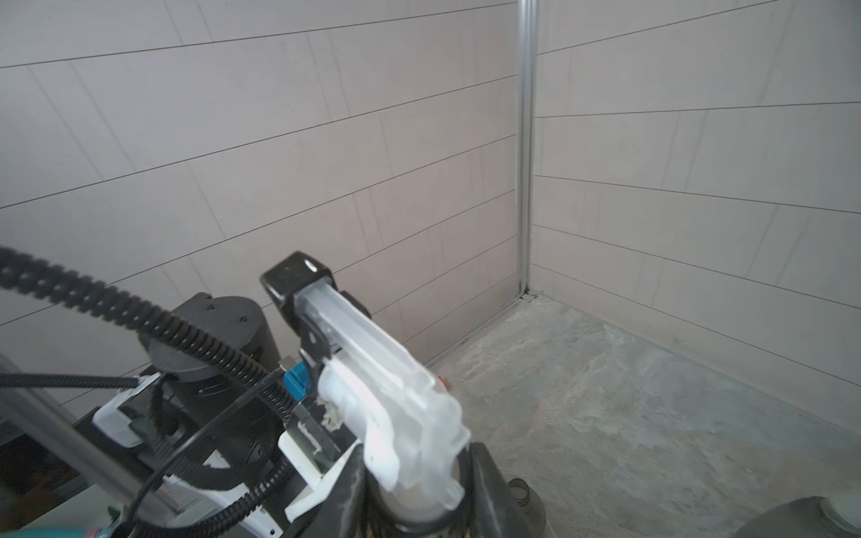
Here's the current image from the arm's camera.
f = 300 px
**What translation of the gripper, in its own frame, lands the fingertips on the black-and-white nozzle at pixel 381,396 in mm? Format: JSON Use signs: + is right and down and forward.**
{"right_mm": -10, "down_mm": -30, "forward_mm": -5}

